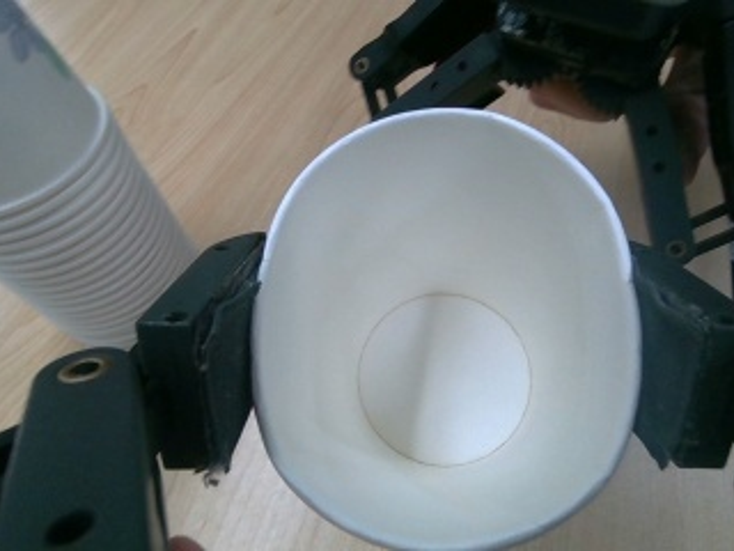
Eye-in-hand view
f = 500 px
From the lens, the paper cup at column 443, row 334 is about 0.131 meters away.
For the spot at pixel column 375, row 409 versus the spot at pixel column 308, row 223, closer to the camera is the spot at pixel column 308, row 223.
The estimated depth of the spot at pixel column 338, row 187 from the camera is 0.102 meters.
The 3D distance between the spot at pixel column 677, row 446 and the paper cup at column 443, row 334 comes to 0.064 meters.
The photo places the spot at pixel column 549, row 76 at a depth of 0.154 meters.
